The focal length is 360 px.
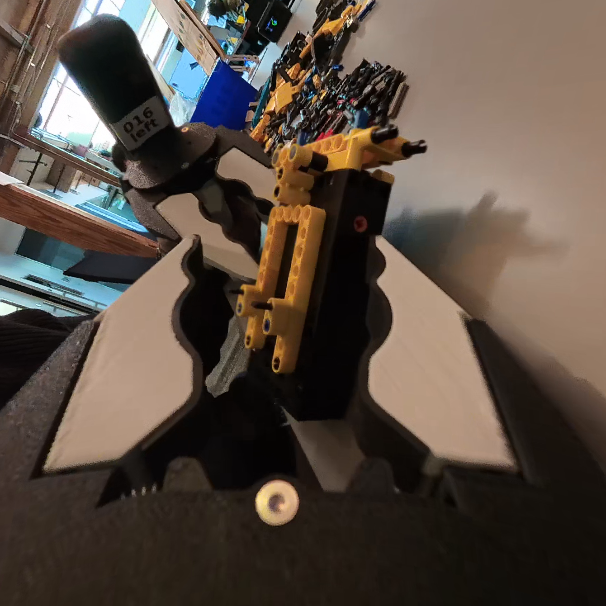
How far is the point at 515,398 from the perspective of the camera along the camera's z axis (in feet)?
0.250

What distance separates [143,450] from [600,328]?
11.0cm

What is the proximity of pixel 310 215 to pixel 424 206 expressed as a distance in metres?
0.061

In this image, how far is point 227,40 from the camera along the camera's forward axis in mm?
4211

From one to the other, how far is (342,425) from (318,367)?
3.2cm

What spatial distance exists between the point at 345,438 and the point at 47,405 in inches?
4.65

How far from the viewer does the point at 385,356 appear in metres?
0.084

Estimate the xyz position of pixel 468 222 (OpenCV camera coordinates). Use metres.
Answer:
(0.065, -0.033, 0.144)

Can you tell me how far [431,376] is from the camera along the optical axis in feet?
0.261

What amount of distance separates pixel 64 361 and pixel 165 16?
187.2 centimetres

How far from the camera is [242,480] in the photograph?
31.1cm

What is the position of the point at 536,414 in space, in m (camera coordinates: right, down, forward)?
(0.044, 0.021, 0.073)

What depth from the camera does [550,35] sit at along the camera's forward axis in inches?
5.56

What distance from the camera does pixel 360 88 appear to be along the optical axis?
0.267 m

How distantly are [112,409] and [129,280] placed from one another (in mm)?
1467

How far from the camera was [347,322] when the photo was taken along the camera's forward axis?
154mm

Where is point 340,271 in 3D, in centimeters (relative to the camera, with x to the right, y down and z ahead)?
(1.5, -1.4, 14.8)

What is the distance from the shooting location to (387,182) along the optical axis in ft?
0.503
